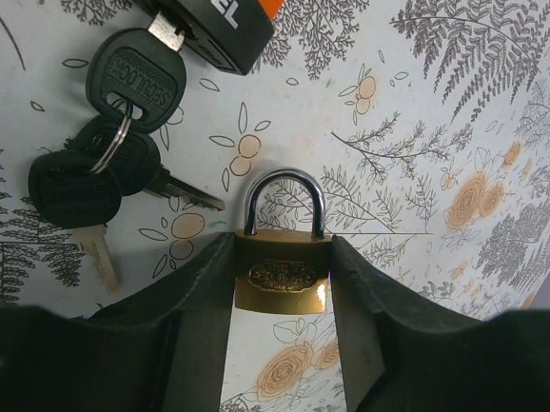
Which would survive longer if the image were gradually cropped from the left: the black-headed key @ [137, 67] or the brass padlock @ [281, 264]?

The brass padlock.

If I tell someone standing where the camera is to look left of the small metal key @ [78, 200] to find the brass padlock @ [281, 264], is that correct advice?

No.

Sliding the camera sideways to get the small metal key @ [78, 200] out of the shot quickest, which way should it move, right or left?

Right.

Which has less clearance from the photo's bottom edge, the brass padlock @ [281, 264] or the small metal key @ [78, 200]?

The brass padlock.

